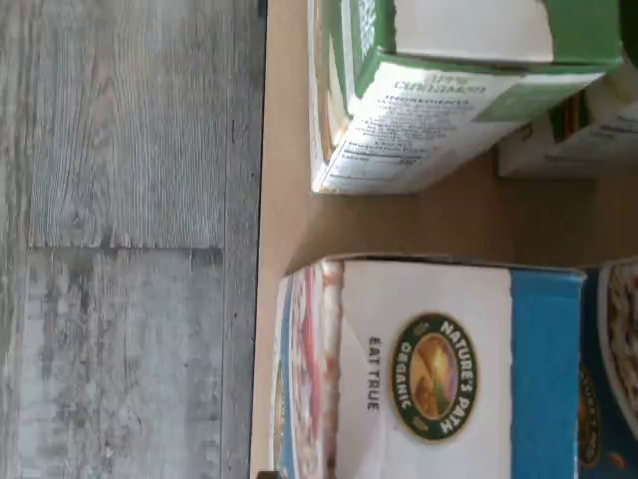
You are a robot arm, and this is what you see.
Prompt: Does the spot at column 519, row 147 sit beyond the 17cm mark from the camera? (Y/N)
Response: Y

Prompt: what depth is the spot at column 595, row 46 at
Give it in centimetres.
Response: roughly 15.6cm

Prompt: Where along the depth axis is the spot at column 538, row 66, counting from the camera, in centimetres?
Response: roughly 15.6cm

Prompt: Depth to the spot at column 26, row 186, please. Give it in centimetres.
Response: roughly 41.7cm

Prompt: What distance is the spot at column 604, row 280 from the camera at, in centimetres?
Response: roughly 24.3cm

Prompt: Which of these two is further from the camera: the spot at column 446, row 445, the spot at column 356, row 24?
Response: the spot at column 356, row 24

